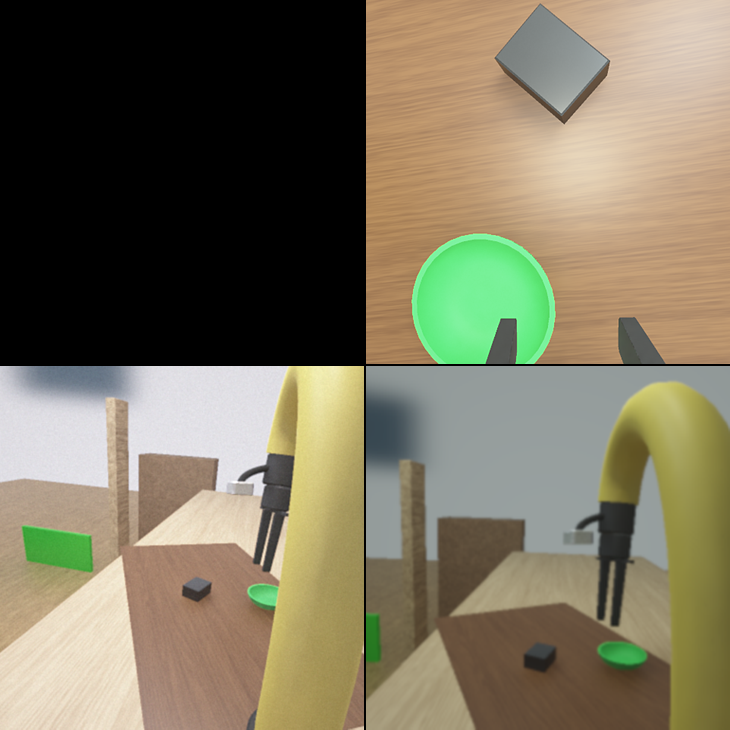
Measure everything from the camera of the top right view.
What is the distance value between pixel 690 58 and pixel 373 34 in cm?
20.1

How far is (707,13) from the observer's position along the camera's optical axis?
194 mm

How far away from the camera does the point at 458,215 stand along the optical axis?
0.684ft

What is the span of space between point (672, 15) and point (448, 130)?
15.2 centimetres

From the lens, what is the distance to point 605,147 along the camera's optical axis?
0.654 feet

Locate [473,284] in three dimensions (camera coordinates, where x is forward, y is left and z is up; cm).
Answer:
(20.3, 4.6, -6.3)

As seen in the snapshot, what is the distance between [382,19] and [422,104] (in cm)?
6.4

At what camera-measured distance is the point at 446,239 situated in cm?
20.9

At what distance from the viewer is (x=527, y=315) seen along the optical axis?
198 millimetres

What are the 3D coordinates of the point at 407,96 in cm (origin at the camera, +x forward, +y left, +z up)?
(21.3, 9.2, 5.6)

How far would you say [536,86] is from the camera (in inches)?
7.01

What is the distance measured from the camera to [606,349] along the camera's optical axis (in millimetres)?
198

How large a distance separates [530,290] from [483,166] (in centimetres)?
8.1

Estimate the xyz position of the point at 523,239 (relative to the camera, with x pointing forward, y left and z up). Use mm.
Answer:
(204, 15, -35)

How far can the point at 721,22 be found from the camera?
0.633 ft

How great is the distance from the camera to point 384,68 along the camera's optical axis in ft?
0.706
